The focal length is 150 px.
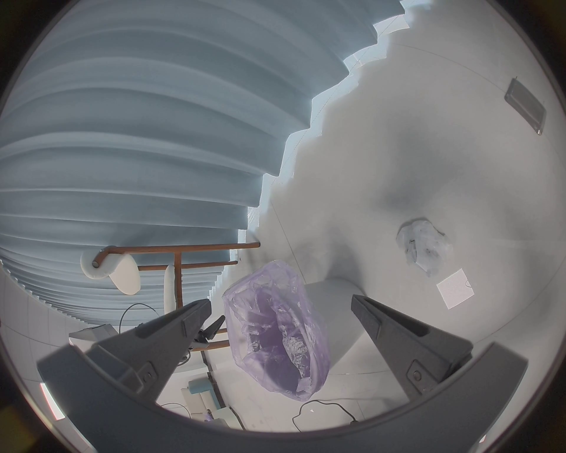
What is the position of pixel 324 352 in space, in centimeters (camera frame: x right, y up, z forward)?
(5.9, -17.6, 17.2)

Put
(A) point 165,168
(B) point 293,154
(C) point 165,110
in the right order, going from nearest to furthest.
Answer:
(C) point 165,110 → (A) point 165,168 → (B) point 293,154

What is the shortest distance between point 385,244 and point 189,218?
29.19 inches

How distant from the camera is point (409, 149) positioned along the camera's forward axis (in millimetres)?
255

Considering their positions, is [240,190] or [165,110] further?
[240,190]

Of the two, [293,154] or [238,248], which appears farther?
[238,248]

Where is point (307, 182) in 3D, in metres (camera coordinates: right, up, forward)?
(0.089, 0.153, 0.517)

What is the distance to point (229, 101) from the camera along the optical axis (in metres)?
0.365

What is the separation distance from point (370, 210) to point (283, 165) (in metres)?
0.422

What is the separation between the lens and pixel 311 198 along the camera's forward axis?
503 mm

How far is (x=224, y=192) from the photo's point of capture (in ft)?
1.974

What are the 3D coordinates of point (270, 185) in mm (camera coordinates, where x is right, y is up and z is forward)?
(-55, 192, 704)

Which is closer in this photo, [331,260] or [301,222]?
[331,260]

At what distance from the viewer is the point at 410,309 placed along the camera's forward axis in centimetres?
24.5

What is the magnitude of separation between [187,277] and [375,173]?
1.366m

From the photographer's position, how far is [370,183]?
0.342 metres

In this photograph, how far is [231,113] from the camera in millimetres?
417

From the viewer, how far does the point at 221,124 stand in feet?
1.379

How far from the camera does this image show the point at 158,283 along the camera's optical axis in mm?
994

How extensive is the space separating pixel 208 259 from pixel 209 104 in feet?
2.848

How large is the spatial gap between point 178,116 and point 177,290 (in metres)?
0.657

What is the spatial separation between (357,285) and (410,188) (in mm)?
266

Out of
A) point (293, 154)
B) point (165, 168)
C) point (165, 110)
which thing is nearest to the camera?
point (165, 110)
